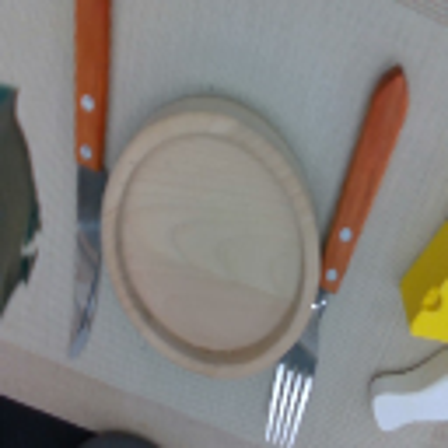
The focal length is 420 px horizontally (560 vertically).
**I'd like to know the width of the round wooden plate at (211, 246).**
roughly 12.5 cm

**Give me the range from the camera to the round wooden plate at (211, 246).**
roughly 25.3 cm

